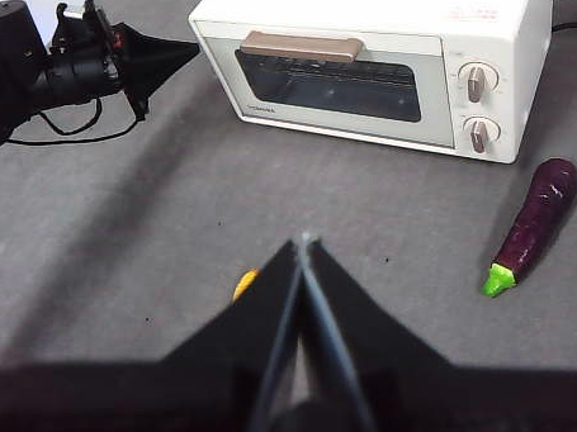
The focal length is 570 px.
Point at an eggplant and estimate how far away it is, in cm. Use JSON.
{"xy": [554, 183], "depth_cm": 57.5}
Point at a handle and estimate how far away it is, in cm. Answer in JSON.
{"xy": [306, 48], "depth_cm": 58.3}
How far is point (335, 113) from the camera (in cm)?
68.9
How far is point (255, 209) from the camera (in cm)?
70.1
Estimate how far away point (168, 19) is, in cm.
103.9
